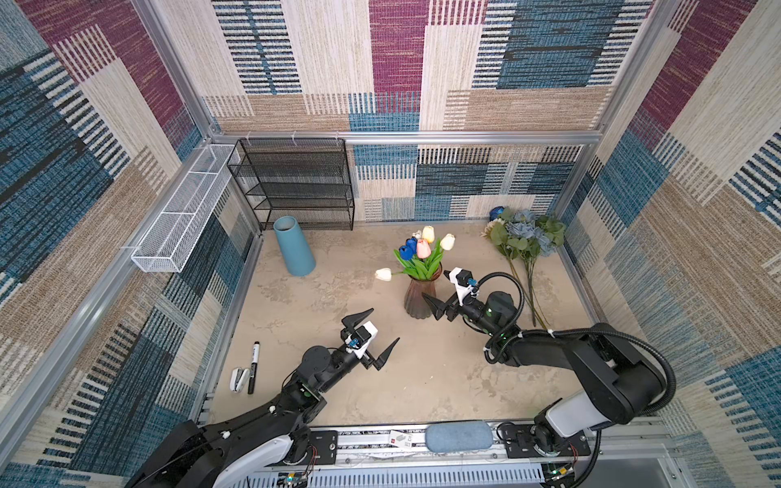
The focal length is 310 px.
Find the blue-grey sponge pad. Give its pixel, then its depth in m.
(446, 436), 0.735 m
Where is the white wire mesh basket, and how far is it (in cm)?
(168, 244), 71.6 cm
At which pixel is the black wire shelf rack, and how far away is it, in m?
(308, 181), 1.121 m
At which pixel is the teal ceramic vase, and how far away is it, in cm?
(299, 260), 105.0 cm
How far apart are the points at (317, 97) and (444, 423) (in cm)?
94.5
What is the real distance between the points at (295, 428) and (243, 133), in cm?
83.1
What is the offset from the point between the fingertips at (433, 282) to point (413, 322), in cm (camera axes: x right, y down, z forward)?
-4.7, 13.6, 11.1
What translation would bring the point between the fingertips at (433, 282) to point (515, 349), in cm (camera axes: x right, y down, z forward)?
15.2, 12.4, -18.9
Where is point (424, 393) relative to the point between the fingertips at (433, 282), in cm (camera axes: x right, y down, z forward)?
-2.4, 30.1, -0.7
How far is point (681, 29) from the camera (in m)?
0.719
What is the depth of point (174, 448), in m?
0.433
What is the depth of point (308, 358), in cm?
61.3
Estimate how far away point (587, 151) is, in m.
1.029
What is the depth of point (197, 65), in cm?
81.1
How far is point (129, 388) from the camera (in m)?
0.656
